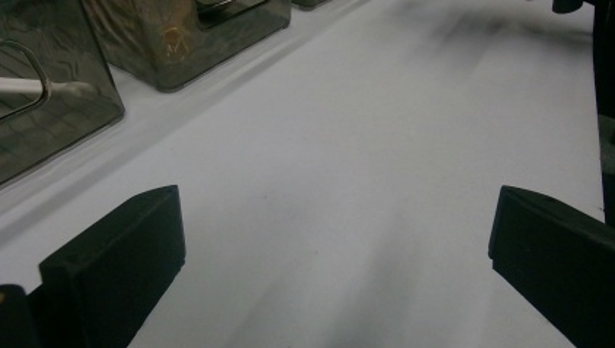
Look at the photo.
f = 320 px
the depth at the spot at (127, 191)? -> about 16 centimeters
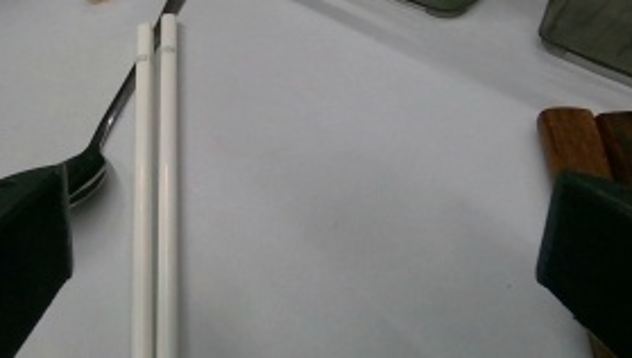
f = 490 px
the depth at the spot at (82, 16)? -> about 25 centimeters
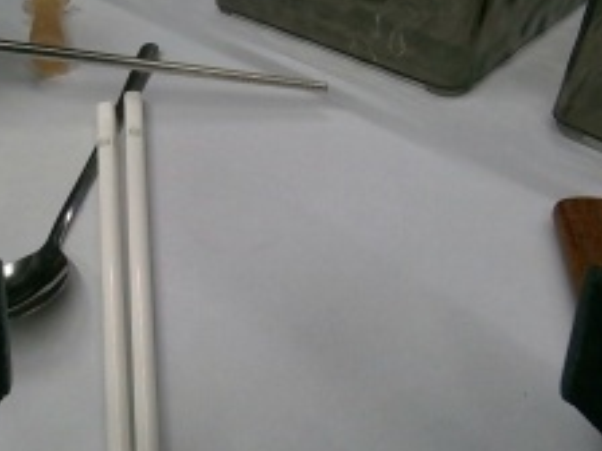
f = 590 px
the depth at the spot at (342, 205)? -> about 20 centimeters
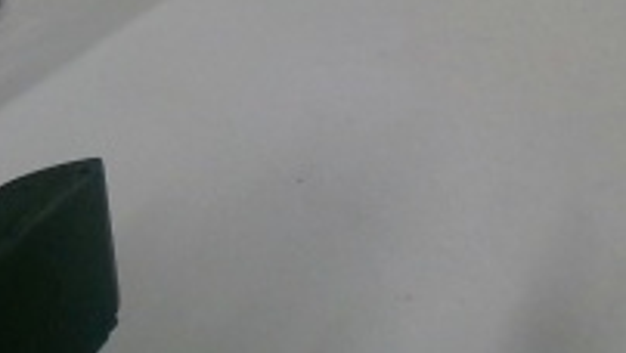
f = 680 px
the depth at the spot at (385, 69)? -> about 19 centimeters
